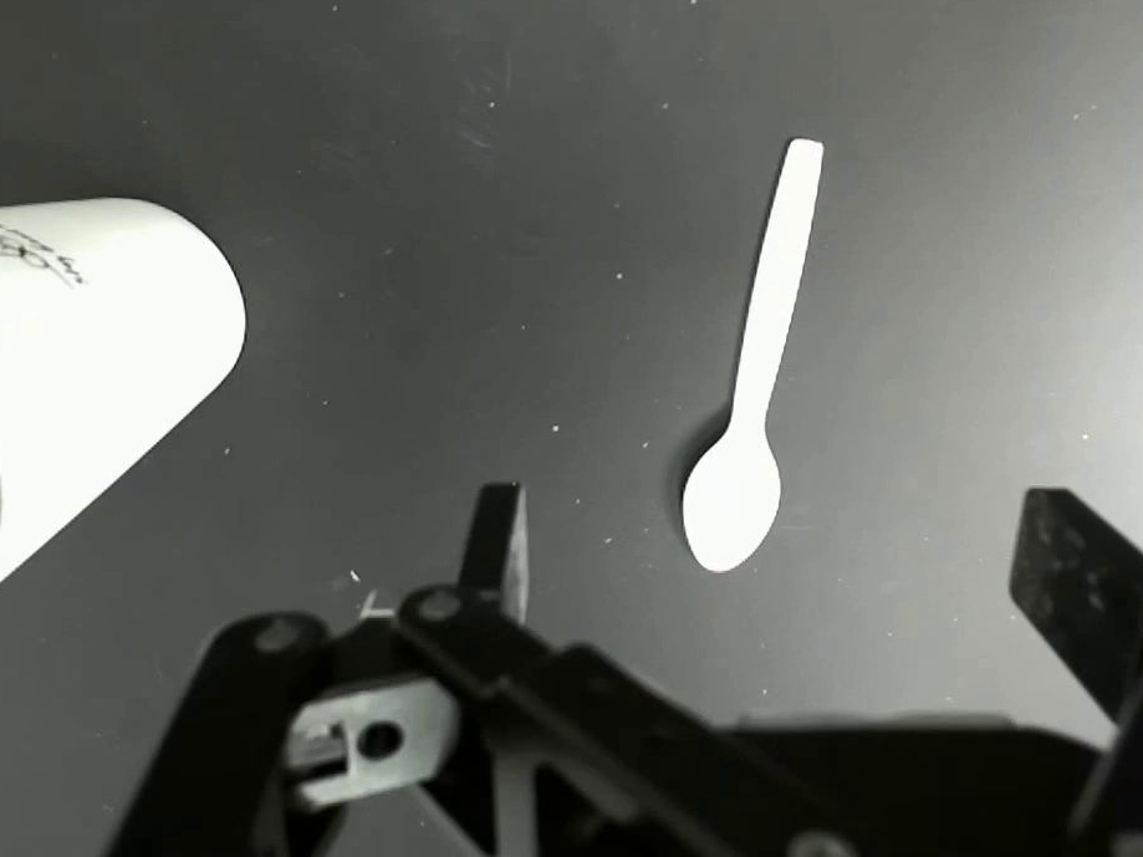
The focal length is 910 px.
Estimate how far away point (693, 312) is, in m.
0.290
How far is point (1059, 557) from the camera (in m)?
0.144
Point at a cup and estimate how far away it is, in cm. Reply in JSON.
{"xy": [27, 330], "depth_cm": 19.3}
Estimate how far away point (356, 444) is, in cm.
31.3
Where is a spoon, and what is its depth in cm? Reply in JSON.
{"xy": [734, 479], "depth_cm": 30.7}
